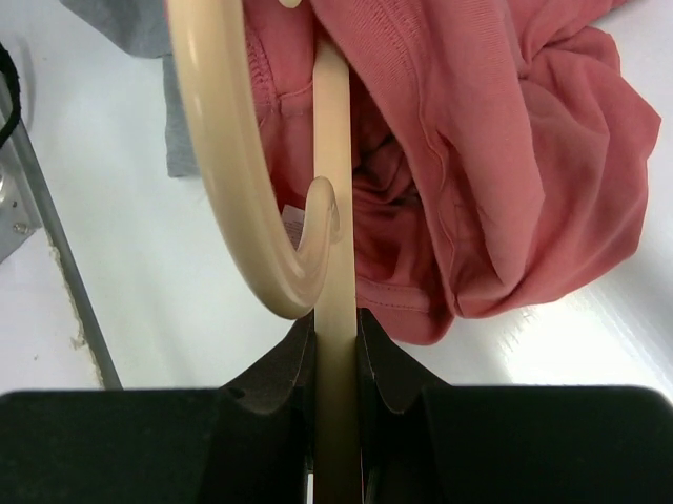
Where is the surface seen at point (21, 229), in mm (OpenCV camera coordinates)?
(-308, -27, 390)

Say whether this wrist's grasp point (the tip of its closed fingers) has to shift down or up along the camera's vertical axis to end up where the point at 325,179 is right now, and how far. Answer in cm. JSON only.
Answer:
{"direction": "up", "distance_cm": 4.3}

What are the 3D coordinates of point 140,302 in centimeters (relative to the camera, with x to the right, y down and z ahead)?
(-17.1, 3.8, 34.6)

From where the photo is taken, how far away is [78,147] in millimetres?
397

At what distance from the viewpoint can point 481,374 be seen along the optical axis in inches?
9.89

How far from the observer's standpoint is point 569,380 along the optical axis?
235 mm

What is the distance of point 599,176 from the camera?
0.690 ft

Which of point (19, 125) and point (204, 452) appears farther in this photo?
point (19, 125)

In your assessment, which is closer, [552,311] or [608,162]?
[608,162]

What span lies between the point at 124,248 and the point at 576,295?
13.80 inches

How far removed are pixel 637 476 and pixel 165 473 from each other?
34 mm

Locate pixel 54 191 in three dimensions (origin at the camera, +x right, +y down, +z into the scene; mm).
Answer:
(-283, -64, 399)

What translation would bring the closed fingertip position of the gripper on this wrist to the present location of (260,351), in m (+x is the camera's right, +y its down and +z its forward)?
(-0.059, 0.047, 0.154)

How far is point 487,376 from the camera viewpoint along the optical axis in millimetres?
250

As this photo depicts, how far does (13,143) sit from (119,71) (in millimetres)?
143

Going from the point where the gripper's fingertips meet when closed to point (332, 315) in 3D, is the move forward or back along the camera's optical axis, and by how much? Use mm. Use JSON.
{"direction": "back", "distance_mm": 36}

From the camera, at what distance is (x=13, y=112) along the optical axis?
406 mm

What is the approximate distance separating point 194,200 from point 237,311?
0.335 feet

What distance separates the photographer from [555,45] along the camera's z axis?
0.234m

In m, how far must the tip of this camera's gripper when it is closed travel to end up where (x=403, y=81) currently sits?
0.087

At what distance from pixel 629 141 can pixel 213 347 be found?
29.9 cm

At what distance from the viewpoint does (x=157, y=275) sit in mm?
344

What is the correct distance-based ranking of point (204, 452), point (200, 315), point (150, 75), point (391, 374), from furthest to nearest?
point (150, 75) > point (200, 315) > point (391, 374) > point (204, 452)

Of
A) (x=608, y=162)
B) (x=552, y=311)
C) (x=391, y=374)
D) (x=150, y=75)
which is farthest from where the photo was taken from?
(x=150, y=75)

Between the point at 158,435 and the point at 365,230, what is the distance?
0.203 m

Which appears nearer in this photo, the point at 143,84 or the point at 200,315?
the point at 200,315

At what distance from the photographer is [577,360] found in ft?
0.772
